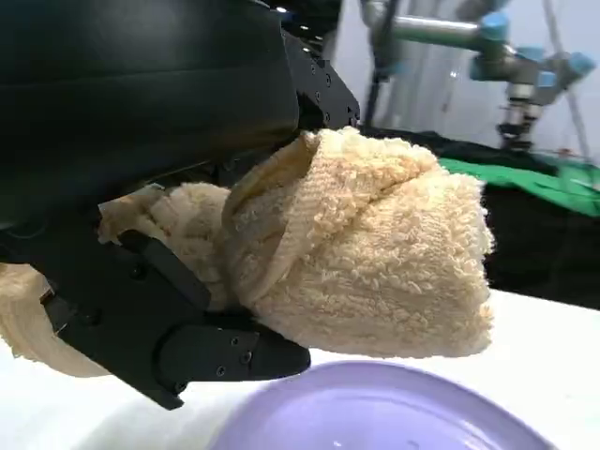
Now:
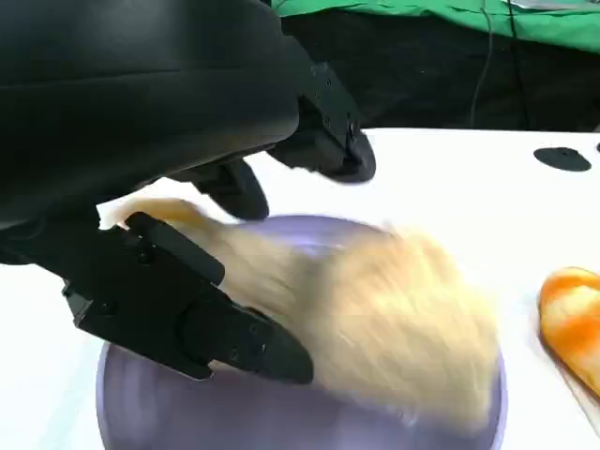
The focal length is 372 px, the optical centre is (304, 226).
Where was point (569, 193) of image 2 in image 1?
out of view
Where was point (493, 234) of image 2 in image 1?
out of view
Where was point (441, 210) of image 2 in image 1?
[549, 392]
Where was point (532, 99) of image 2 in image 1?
out of view
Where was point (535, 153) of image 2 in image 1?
out of view
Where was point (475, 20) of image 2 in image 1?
[558, 197]
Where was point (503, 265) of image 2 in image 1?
out of view
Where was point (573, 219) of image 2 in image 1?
out of view
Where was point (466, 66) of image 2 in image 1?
[547, 236]
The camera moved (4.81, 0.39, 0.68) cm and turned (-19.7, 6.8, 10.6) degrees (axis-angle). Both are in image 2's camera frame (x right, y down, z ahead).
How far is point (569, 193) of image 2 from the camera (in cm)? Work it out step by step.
In image 1: out of view, so can't triangulate
Depth by eye ≈ 34.6 cm
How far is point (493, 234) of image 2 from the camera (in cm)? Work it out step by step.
In image 1: out of view, so can't triangulate
Depth by eye ≈ 29.5 cm
